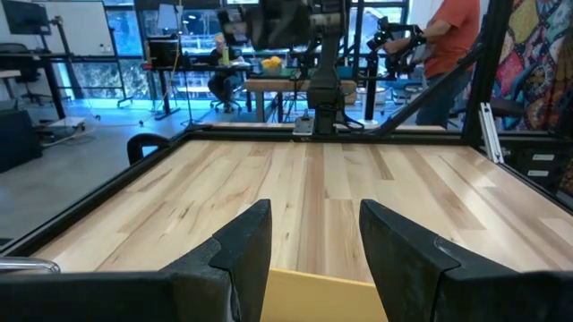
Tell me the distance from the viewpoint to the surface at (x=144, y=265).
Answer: approx. 13.4 in
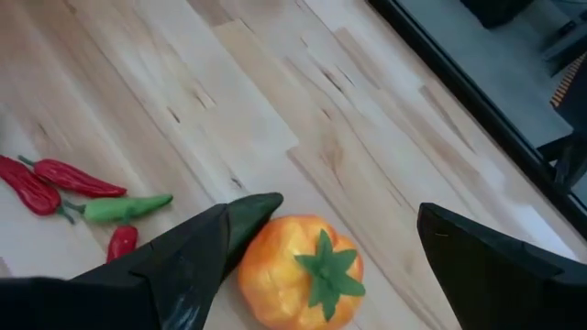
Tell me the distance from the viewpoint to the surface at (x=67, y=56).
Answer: approx. 9.5 in
